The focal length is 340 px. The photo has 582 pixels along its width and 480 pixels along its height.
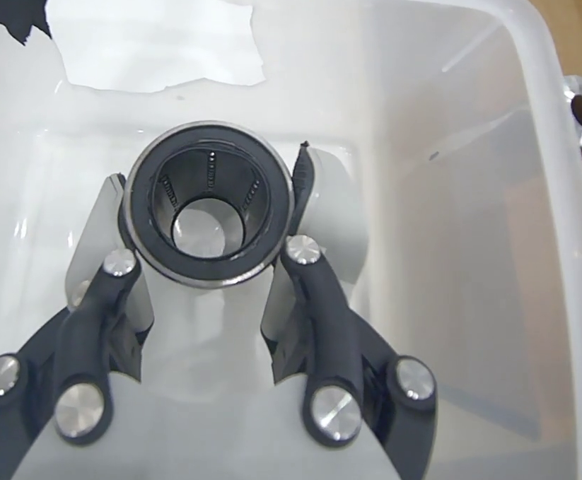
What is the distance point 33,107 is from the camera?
0.139 metres

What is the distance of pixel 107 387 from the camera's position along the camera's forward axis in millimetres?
61

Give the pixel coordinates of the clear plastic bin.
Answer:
(530, 30)

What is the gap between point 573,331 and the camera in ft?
0.290

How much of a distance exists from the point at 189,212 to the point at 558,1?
0.963ft

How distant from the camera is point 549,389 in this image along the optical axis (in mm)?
93

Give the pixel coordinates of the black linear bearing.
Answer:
(235,193)

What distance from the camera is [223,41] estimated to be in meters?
0.102

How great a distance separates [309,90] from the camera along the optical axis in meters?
0.137

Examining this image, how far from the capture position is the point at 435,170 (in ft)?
0.437

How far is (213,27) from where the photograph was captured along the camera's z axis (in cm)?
9.5

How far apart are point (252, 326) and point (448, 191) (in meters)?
0.101

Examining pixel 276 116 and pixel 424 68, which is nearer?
pixel 424 68

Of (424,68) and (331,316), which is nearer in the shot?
(331,316)

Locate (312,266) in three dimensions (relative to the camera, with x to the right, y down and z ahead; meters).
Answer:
(0.005, 0.006, 0.090)

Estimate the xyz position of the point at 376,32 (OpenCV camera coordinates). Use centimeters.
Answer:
(2.8, -6.6, 10.4)

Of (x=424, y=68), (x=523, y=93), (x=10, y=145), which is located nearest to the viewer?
(x=523, y=93)

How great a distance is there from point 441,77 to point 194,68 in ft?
0.297

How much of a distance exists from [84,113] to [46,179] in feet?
0.128
